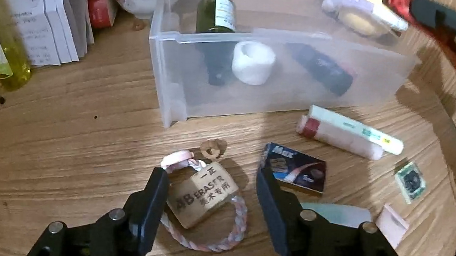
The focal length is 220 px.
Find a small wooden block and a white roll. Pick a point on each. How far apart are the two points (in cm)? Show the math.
Small wooden block: pixel (197, 195), depth: about 11.8 cm
White roll: pixel (254, 58), depth: about 12.6 cm
Offset across the image: about 8.7 cm
Depth offset = 12.6 - 11.8 = 0.8 cm
Straight-line distance = sqrt(offset across the image^2 + depth offset^2) = sqrt(8.7^2 + 0.8^2) = 8.7 cm
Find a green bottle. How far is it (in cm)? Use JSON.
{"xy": [215, 11], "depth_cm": 18.3}
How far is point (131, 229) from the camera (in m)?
0.070
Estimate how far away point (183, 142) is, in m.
0.155
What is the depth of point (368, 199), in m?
0.128
